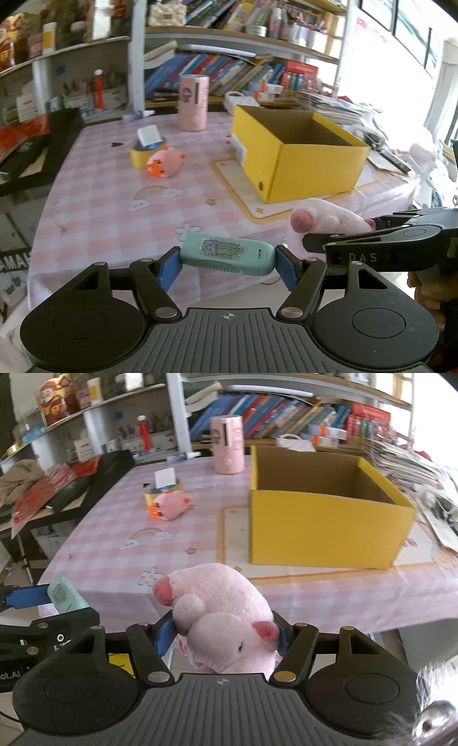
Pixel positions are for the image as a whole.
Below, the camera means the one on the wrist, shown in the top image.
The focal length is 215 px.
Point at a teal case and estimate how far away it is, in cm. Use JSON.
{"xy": [227, 256], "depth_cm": 13.1}
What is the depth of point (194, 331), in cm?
5.2
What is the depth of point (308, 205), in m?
0.200
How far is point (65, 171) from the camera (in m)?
0.391
